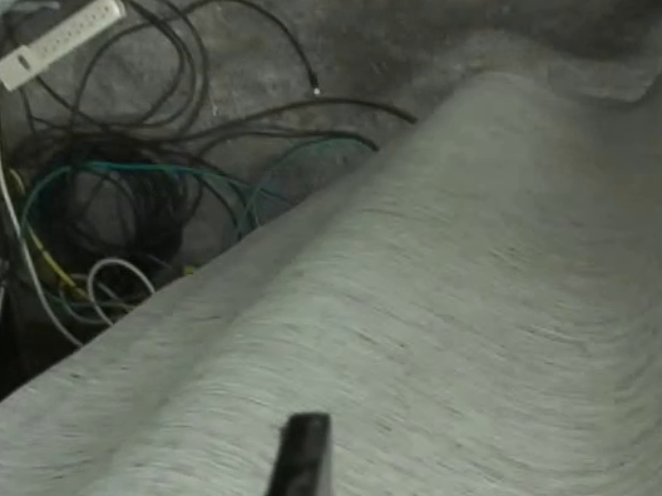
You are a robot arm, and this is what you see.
Where in the image do you see a power strip, and how far from the camera (in metres)? Answer in JSON. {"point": [60, 39], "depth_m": 1.6}
depth from camera for the spot at pixel (122, 20)
Measure in metres. Roughly is fine. Answer in JSON. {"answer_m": 1.6}
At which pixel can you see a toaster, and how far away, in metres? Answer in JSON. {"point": null, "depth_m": null}
